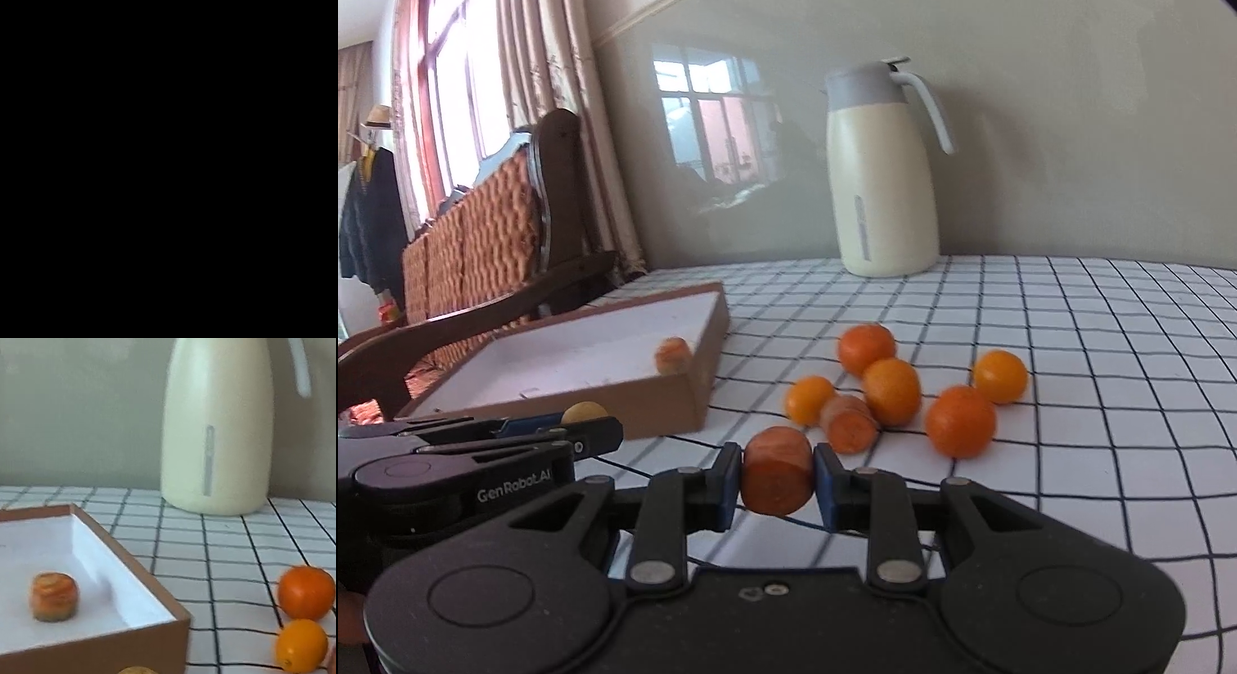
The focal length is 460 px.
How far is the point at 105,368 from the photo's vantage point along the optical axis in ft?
2.065

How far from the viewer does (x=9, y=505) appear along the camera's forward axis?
0.542 m

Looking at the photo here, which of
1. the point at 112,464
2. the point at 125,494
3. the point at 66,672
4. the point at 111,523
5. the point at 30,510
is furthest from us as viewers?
the point at 112,464

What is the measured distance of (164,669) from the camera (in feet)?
0.708

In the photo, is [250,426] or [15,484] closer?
[250,426]

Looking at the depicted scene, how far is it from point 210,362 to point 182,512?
176 millimetres

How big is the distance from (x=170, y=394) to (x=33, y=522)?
238 mm

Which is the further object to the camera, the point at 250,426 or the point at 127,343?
the point at 127,343

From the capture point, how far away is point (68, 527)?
38.8 centimetres

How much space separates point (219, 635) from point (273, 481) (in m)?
0.406

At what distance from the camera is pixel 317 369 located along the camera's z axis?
61.8cm

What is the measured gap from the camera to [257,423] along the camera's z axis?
1.702 feet

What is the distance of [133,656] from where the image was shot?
20.5 cm

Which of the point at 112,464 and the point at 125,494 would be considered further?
the point at 112,464

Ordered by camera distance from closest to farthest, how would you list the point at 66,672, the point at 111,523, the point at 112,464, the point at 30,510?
the point at 66,672 → the point at 30,510 → the point at 111,523 → the point at 112,464

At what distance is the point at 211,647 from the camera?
0.273m

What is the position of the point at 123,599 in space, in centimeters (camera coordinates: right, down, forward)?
(-2.9, 6.0, 29.6)

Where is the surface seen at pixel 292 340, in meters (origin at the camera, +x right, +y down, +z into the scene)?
(0.143, -0.194, 0.498)

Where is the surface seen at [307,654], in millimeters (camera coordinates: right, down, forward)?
(79, 80, 241)

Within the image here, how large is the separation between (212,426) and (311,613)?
26.4cm

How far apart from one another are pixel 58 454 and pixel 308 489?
0.365 m

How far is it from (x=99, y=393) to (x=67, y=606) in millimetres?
419

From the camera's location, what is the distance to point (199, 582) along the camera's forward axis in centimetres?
36.3
